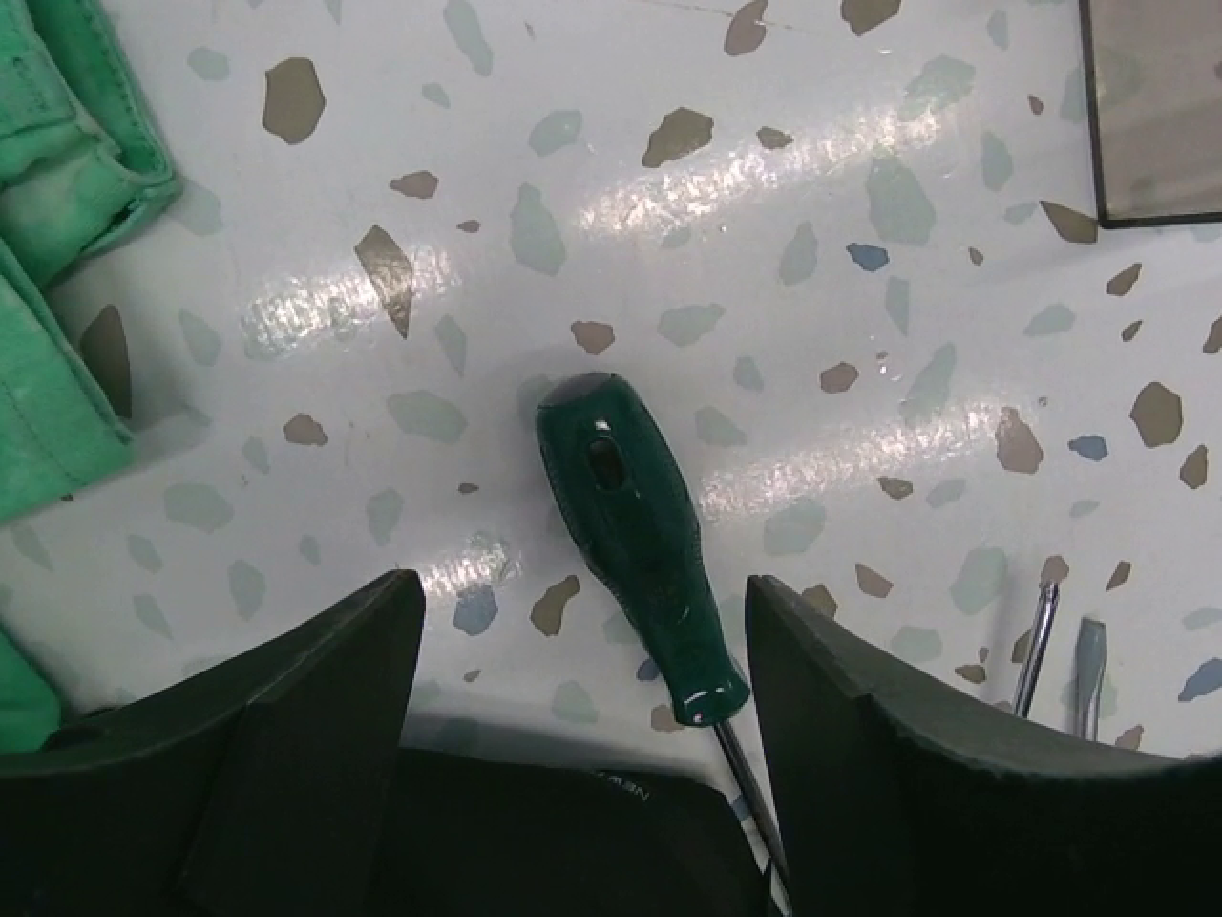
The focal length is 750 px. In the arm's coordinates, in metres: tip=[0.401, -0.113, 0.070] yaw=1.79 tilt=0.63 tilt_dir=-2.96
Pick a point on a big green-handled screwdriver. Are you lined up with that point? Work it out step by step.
Big green-handled screwdriver: pixel (613, 472)
Spot straight below the gripper: (583, 542)
Gap right in the picture ≈ 0.007 m
Gap up in the picture ≈ 0.017 m
Picture right, in the arm's axes = (cos(yaw), sin(yaw)) = (cos(1.79), sin(1.79)) = (-0.217, 0.976)
Picture up, in the arm's axes = (-sin(yaw), cos(yaw)) = (-0.976, -0.217)
Move = gap right * picture right + gap up * picture up = 0.007 * (-0.217, 0.976) + 0.017 * (-0.976, -0.217) = (-0.018, 0.003) m
New position = tip + move = (0.401, -0.113) + (-0.018, 0.003) = (0.383, -0.110) m
Length of the move = sqrt((-0.018)^2 + 0.003^2) = 0.018 m
Lined up (within 0.02 m)? 0.018 < 0.02, so yes
